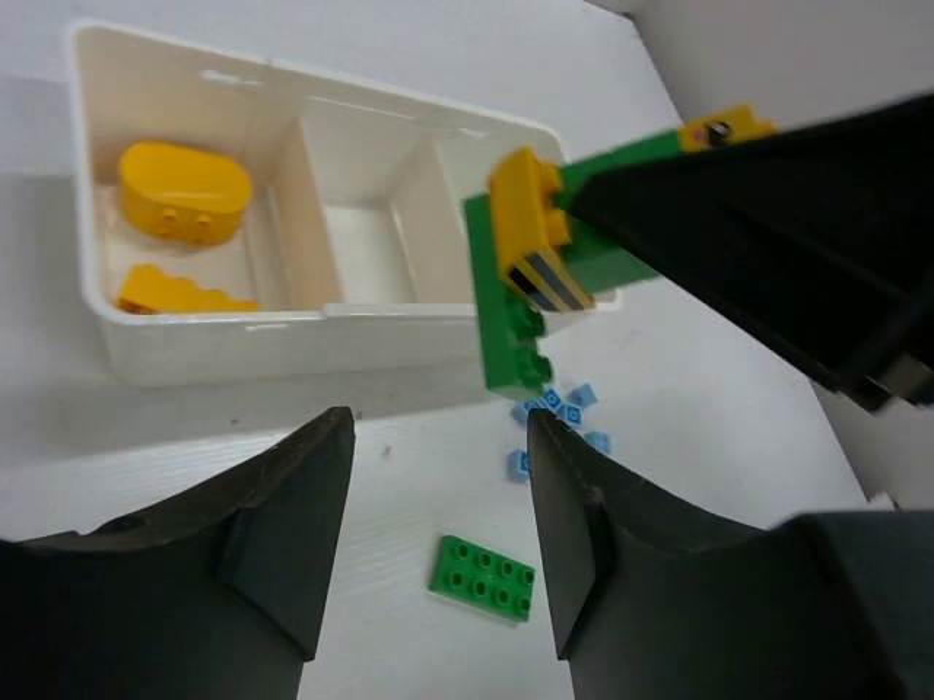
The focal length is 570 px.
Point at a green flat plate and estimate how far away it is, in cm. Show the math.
Pixel: (485, 578)
Opposite edges: (474, 606), (494, 553)
Span in pixels = √((494 − 474)² + (606 − 553)²) = 57 px
Physical span ≈ 3.1 cm
Distance = focal length × physical span ÷ span in pixels = 570 × 3.1 ÷ 57 = 31.0 cm
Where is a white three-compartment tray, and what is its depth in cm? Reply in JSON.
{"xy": [292, 347], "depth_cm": 26.8}
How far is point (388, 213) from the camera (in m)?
0.400
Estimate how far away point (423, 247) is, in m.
0.375
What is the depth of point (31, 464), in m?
0.242
